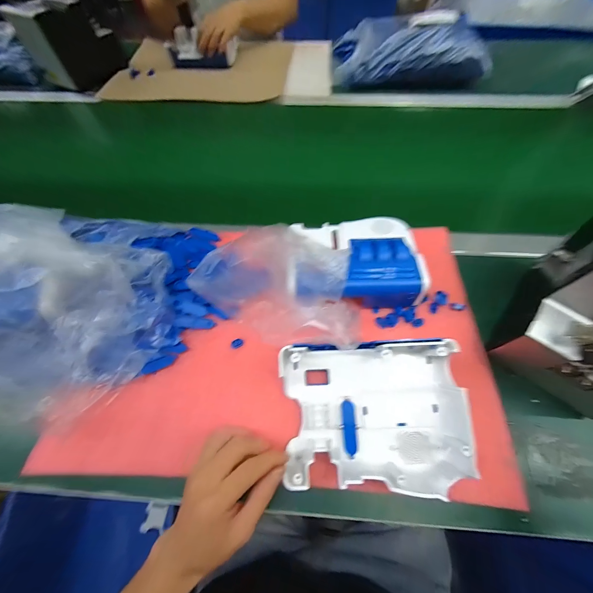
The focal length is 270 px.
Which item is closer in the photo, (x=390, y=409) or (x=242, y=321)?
(x=390, y=409)

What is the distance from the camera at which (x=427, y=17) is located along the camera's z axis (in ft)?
2.127

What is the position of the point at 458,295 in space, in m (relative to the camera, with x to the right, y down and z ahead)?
(0.229, -0.002, 0.377)

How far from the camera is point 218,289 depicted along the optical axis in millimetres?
338

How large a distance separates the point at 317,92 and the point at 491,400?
0.804m

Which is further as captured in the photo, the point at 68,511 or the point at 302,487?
the point at 68,511

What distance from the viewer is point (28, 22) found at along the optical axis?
1.852 feet

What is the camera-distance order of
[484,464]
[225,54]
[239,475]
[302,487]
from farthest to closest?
1. [225,54]
2. [484,464]
3. [302,487]
4. [239,475]

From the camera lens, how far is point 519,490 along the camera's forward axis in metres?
0.276

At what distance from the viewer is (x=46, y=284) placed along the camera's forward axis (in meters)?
0.295

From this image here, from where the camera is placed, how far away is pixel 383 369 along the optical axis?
0.315m

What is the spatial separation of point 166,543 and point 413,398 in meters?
0.277

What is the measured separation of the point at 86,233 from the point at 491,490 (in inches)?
24.10

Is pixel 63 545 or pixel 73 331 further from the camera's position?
pixel 63 545

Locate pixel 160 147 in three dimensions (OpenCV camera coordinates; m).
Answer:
(-0.456, -0.499, 0.893)

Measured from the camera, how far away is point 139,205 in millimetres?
990

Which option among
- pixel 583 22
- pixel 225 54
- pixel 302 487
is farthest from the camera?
pixel 583 22

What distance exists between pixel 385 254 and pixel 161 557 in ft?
1.257

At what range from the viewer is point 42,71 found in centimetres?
67.1

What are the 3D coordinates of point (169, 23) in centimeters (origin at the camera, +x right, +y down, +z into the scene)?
(-39.1, -84.0, 82.3)

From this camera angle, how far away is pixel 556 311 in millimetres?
289

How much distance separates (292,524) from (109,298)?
1.467 ft

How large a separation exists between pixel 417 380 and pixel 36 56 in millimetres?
1048
